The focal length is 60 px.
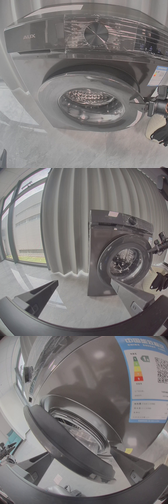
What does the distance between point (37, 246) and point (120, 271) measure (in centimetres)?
157.1

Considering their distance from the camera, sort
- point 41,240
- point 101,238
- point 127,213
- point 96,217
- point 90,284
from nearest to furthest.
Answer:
point 96,217 → point 101,238 → point 90,284 → point 127,213 → point 41,240

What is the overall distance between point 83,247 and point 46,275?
2.789 feet

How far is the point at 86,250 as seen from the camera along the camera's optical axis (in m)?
0.80

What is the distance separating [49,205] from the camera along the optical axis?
0.60 metres

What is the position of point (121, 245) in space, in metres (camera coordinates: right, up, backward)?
(0.242, 0.045, -0.324)

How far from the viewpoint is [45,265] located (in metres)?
1.14

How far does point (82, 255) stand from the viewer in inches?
33.72

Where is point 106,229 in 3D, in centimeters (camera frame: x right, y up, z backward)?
(13.9, 14.3, -32.8)

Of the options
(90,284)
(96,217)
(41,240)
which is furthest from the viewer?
(41,240)

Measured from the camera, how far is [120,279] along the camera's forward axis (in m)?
0.43

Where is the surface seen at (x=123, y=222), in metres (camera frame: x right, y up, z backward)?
(0.254, 0.192, -0.296)

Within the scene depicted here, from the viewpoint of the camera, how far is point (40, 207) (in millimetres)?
743

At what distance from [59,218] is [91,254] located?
0.65 m

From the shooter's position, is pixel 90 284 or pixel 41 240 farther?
pixel 41 240

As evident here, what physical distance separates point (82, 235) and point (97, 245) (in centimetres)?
44.9

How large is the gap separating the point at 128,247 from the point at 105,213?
0.27 meters

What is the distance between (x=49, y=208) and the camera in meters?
0.62

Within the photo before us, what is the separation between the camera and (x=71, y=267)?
94.1 cm

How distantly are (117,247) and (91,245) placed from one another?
0.17 metres

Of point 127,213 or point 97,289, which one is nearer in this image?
point 97,289

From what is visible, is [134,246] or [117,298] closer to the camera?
[134,246]

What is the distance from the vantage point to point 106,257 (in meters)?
0.35
